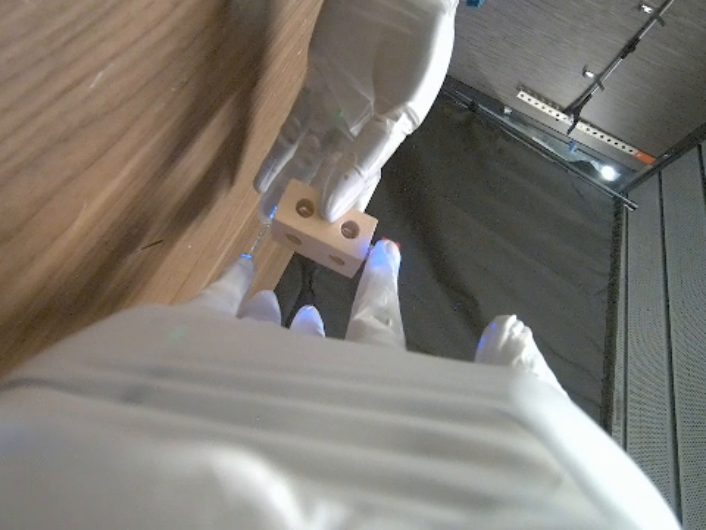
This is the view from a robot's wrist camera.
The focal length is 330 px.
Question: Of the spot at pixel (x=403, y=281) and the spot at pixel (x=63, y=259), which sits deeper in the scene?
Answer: The spot at pixel (x=403, y=281).

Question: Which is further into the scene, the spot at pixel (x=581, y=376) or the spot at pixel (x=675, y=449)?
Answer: The spot at pixel (x=675, y=449).

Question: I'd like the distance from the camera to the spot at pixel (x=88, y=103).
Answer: 13.9 centimeters.

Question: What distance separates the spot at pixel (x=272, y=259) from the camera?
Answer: 57.6 centimeters.

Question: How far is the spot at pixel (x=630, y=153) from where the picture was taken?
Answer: 204.8 centimeters.

